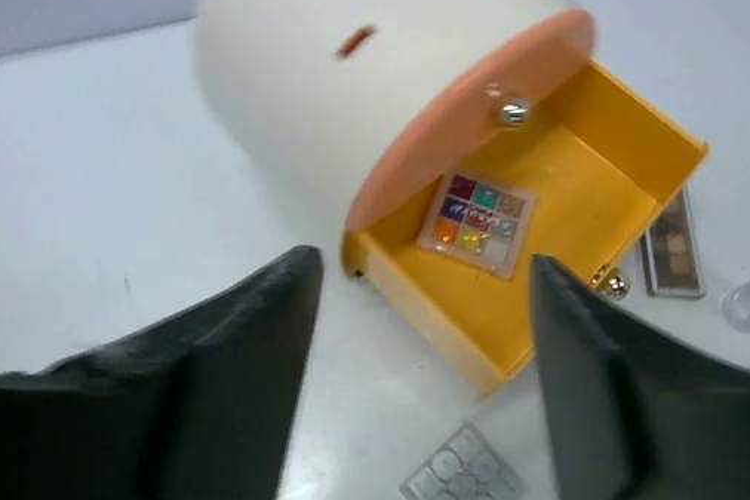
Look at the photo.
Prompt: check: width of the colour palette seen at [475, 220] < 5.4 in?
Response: yes

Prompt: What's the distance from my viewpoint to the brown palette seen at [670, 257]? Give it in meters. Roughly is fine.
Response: The brown palette seen at [670, 257] sits about 0.54 m away.

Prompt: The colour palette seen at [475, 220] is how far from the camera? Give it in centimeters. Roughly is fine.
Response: I'd estimate 42 cm.

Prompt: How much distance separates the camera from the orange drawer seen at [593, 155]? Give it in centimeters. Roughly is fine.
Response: The orange drawer seen at [593, 155] sits about 47 cm away.

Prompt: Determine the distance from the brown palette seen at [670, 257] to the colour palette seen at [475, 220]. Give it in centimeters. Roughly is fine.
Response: Looks like 23 cm.

